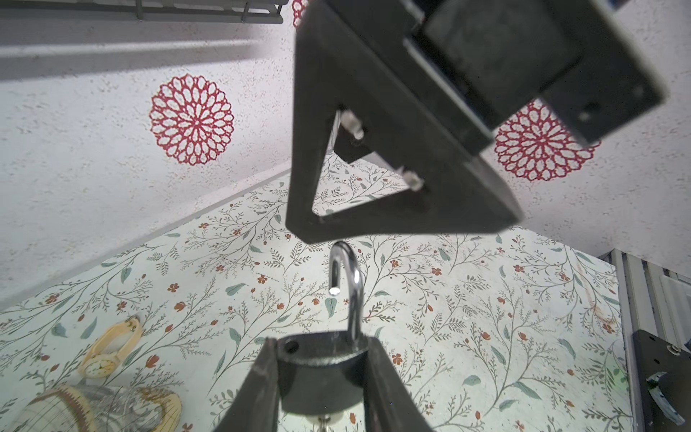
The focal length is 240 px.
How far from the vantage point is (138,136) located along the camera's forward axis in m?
0.45

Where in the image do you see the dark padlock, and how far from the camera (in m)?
[321,373], 0.083 m

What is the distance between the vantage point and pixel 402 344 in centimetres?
34.3

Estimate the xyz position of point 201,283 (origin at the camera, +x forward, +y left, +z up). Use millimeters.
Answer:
(407, 208, -110)

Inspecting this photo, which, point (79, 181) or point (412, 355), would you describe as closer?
point (412, 355)

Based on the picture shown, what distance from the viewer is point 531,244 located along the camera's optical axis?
0.51m

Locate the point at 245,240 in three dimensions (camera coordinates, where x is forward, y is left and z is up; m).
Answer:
(0.489, 0.160, -0.049)

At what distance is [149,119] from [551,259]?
2.678 ft

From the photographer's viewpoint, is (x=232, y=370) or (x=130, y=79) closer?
(x=232, y=370)

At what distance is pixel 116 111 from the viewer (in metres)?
0.41

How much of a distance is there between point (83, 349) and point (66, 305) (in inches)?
3.71

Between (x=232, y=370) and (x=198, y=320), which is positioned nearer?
(x=232, y=370)

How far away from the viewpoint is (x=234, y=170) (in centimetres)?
62.5

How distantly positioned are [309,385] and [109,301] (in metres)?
0.45

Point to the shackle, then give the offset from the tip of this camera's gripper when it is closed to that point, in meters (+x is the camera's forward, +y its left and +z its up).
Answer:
(353,284), offset (-0.009, -0.011, 0.028)

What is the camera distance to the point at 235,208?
1.853 feet

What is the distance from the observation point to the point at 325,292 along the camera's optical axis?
1.324 feet

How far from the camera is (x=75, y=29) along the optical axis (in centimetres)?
33.8

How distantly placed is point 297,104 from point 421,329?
1.266ft
